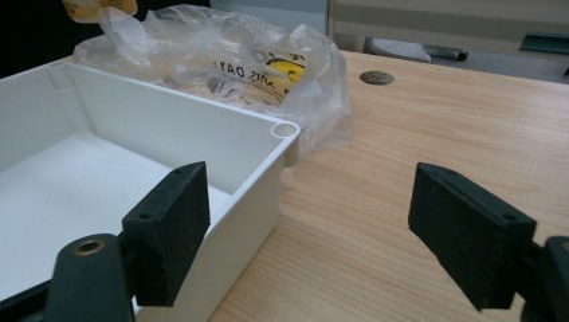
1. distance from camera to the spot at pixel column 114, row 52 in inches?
12.0
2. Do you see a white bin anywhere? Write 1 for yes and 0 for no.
1
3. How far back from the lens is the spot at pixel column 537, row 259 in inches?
2.5
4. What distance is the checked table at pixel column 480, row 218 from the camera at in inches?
No checked table in view.
